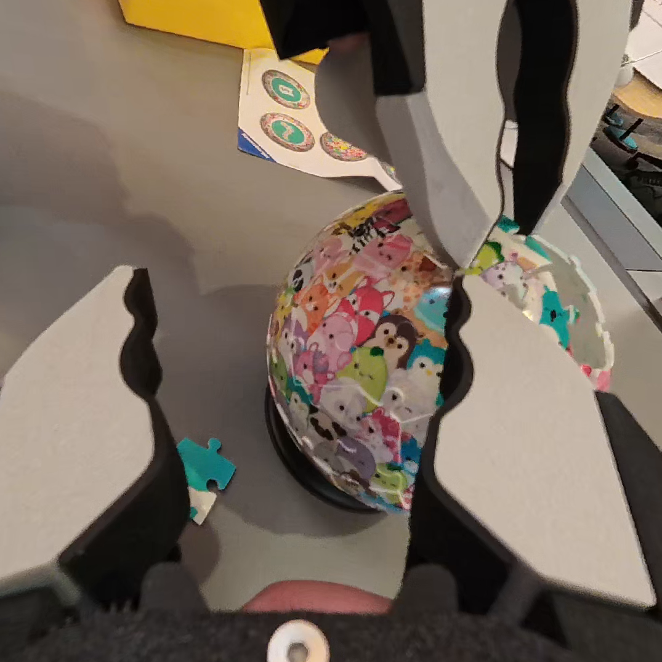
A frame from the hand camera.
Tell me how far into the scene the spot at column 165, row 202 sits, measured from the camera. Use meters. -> 0.283 meters, roughly.
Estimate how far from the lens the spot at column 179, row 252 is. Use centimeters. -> The camera is 26.8 centimeters from the spot at column 179, row 252.
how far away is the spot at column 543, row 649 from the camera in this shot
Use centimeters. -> Around 5.3 centimeters.
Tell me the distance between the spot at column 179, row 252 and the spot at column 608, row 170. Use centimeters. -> Around 61.5 centimeters, point to point.
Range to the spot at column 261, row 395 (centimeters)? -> Its depth is about 24.1 centimeters.
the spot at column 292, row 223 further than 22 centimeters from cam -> yes
